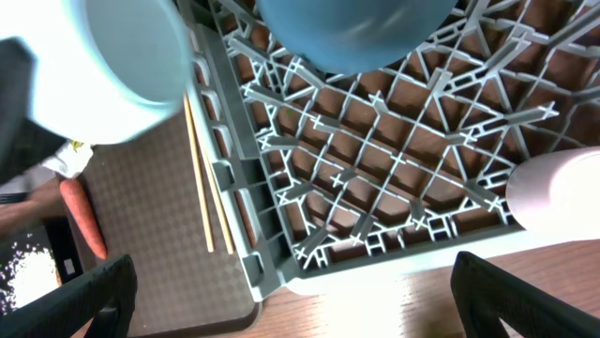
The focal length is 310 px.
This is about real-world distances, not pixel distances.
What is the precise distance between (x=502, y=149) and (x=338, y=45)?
18.5cm

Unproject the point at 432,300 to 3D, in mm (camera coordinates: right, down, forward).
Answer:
(36, 36, 80)

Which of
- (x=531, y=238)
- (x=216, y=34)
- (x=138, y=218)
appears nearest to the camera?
(x=531, y=238)

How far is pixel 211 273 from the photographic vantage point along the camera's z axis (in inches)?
16.52

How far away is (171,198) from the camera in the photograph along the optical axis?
43.3cm

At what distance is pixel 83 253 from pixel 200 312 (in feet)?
0.743

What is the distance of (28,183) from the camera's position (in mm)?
508

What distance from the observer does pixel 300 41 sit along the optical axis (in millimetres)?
263

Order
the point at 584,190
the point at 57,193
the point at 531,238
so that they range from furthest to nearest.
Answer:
the point at 57,193, the point at 531,238, the point at 584,190

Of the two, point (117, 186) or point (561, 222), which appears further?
point (117, 186)

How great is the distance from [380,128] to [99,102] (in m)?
0.258

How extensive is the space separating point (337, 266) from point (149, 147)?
31.0cm

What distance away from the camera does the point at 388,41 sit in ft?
0.808

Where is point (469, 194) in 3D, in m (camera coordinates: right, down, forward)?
(0.165, 0.026, 0.290)

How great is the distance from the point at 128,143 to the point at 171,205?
11.6 cm

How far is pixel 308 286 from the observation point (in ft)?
1.134

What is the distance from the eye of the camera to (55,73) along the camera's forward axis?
157mm

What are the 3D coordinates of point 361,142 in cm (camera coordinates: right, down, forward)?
(7.1, -2.8, 33.9)

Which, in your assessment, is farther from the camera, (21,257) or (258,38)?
(21,257)

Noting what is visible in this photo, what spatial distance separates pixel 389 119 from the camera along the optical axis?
0.328 metres

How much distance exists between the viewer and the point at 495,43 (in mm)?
286

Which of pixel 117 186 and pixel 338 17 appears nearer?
pixel 338 17

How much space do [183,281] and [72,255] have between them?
0.211 m
